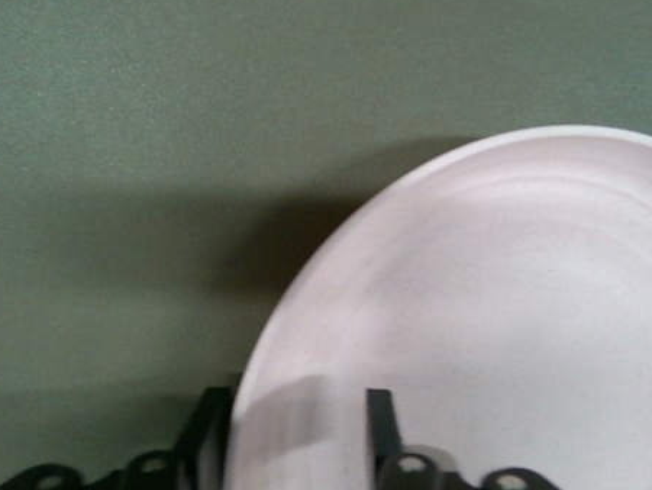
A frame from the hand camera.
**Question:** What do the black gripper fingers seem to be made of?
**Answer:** Hard black plastic or metal

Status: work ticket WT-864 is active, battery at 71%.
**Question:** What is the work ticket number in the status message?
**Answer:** The work ticket number is WT-864.

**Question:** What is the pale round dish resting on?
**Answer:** The pale round dish is on a green surface.

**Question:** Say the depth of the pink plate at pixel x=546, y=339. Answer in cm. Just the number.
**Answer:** 17.6

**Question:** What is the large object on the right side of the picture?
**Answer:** It is a pale pinkish-white round dish, like a plate.

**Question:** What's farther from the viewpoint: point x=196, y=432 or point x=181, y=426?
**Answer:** point x=181, y=426

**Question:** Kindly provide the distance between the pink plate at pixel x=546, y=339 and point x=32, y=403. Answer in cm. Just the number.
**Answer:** 15.5

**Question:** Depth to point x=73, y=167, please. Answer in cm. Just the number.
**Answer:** 15.6

